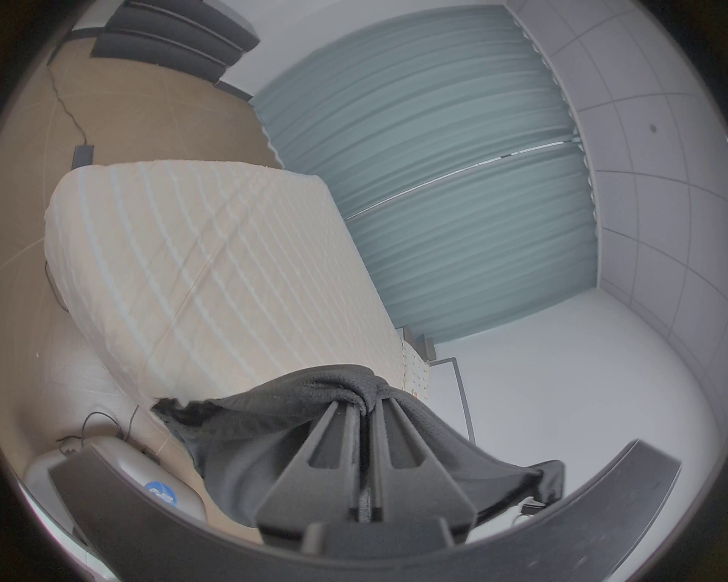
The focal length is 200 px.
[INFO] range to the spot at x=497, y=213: 1485 mm
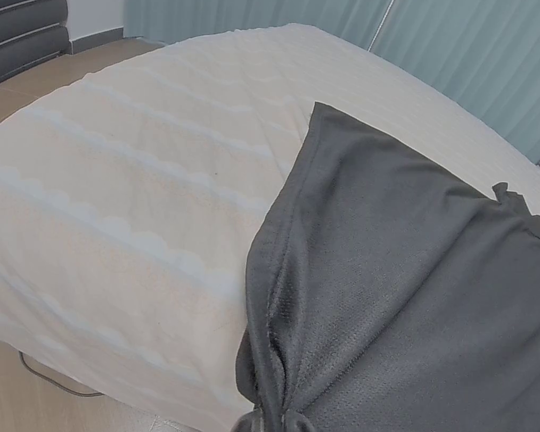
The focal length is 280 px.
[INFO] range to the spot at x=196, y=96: 337 mm
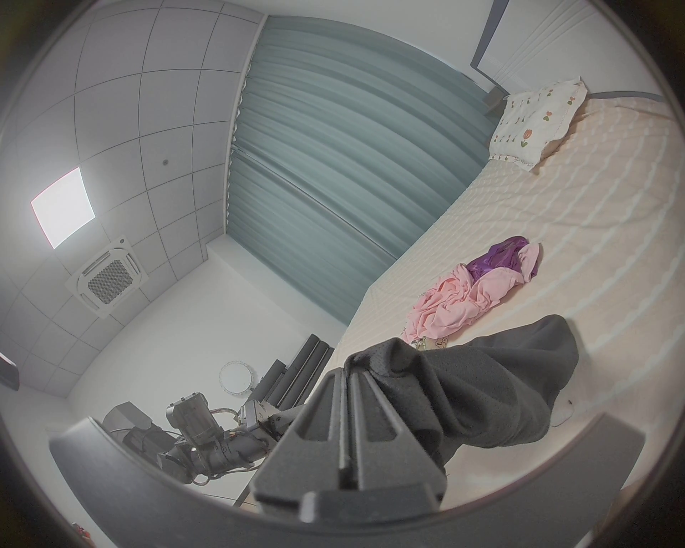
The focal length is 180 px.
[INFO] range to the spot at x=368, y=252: 2070 mm
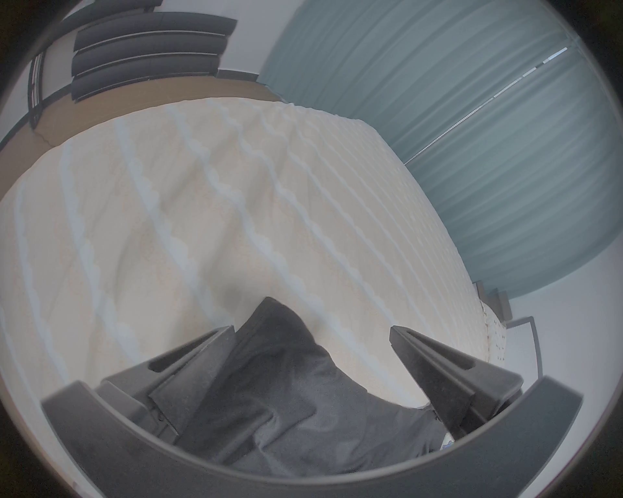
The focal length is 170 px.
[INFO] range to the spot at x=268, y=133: 244 mm
